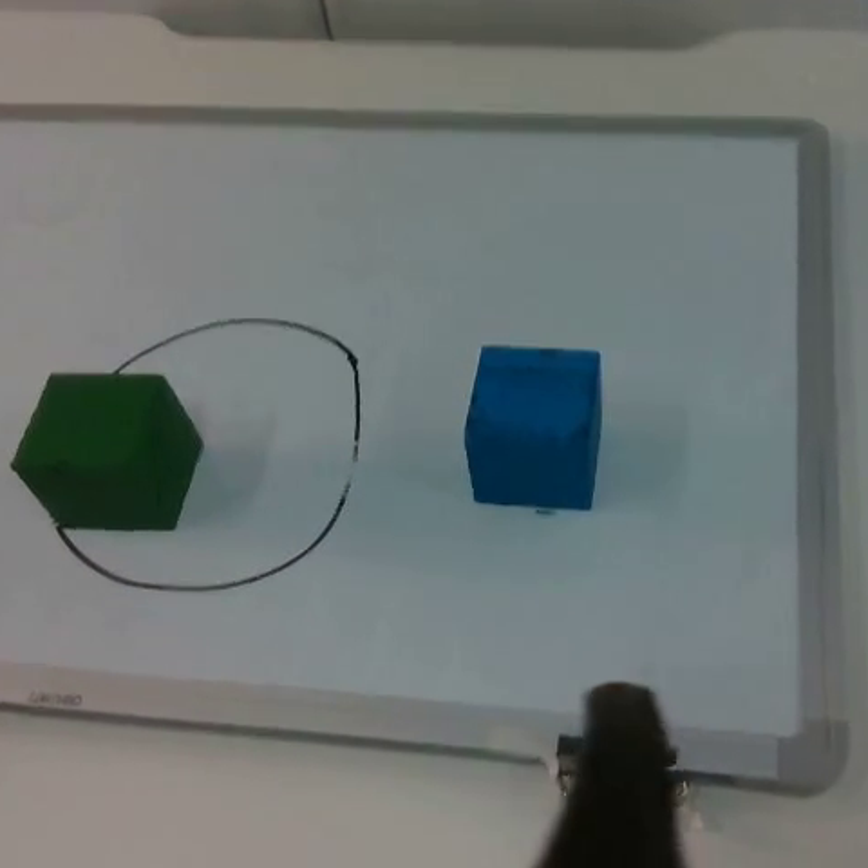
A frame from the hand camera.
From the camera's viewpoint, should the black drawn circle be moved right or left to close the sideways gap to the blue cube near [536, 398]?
right
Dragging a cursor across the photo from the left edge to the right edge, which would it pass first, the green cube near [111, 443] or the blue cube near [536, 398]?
the green cube
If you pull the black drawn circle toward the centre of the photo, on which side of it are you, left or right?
right
